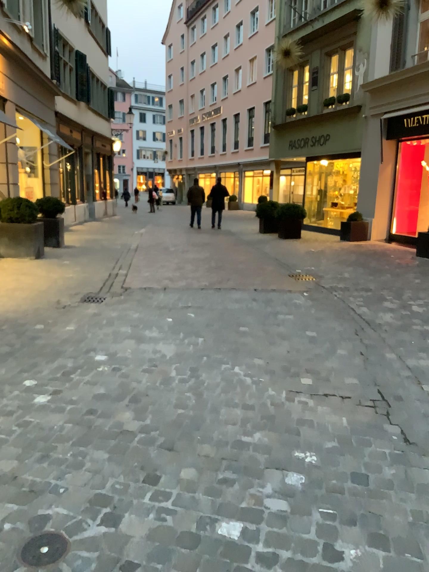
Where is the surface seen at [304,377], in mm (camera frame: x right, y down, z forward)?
(638, 692, 3375)

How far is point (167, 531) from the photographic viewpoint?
1.82 m

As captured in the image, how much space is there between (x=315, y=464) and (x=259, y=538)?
0.60m

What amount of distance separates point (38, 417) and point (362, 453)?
1769 millimetres

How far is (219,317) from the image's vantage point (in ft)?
15.6

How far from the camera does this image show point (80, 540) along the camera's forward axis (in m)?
1.76

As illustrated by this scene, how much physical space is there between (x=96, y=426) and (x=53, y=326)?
2058 mm

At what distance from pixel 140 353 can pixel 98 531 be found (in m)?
1.96

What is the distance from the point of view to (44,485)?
2070mm

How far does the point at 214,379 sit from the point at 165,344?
0.80 meters

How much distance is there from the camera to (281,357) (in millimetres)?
3756

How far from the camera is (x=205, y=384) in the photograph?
10.5 ft

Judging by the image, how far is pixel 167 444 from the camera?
2.43 metres

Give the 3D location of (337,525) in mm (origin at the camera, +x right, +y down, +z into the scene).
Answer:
(493, 977, 1901)

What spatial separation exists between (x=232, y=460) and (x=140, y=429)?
554mm

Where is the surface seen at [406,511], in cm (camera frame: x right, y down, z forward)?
(81, 97, 201)

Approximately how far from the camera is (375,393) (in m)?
3.17

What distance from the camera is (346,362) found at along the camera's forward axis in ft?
12.2
